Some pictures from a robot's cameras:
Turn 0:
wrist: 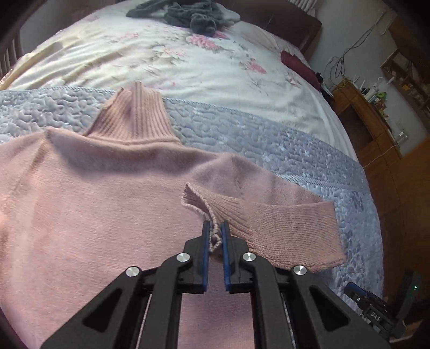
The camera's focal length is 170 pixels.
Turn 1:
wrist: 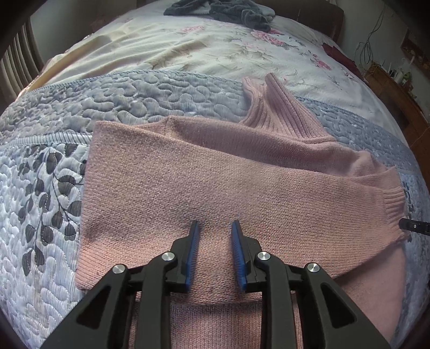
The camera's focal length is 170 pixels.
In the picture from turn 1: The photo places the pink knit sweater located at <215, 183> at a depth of 5.6 in.
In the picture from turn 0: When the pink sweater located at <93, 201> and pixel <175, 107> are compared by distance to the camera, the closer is the pink sweater located at <93, 201>.
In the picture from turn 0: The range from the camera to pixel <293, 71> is 28.5 in.
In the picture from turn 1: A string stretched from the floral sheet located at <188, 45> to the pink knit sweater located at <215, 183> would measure 14.0 in.
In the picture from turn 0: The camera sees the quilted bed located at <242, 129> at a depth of 13.0 in.
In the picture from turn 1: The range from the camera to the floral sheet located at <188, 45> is 11.1 in.
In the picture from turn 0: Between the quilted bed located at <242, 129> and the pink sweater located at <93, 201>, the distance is 11.9 in.
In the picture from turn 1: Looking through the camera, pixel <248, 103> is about 9.2 in away.
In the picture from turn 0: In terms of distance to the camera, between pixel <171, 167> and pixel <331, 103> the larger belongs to pixel <331, 103>.
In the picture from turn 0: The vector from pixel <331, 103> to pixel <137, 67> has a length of 78.0 in.
